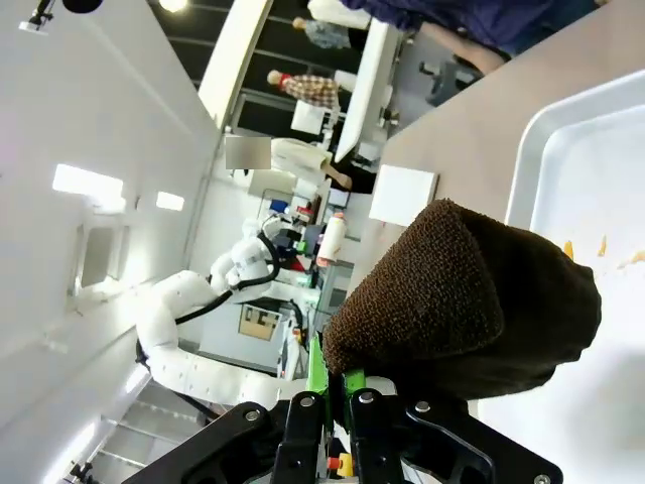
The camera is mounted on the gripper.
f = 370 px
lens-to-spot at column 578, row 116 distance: 0.9 ft.
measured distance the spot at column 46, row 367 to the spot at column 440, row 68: 10.9 ft.
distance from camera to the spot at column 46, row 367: 6.5 ft.
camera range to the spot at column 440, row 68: 6.8 ft.
